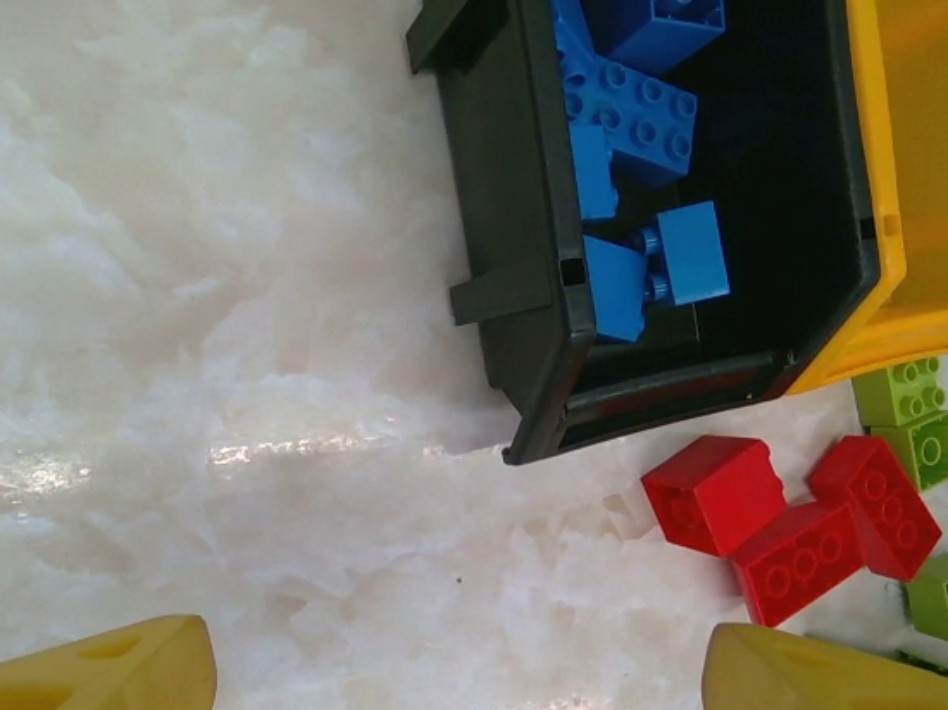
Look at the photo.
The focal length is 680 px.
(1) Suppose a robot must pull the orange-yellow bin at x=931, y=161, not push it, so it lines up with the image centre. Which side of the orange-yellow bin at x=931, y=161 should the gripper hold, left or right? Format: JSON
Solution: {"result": "left"}
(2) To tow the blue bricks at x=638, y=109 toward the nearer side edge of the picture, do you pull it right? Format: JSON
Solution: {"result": "yes"}
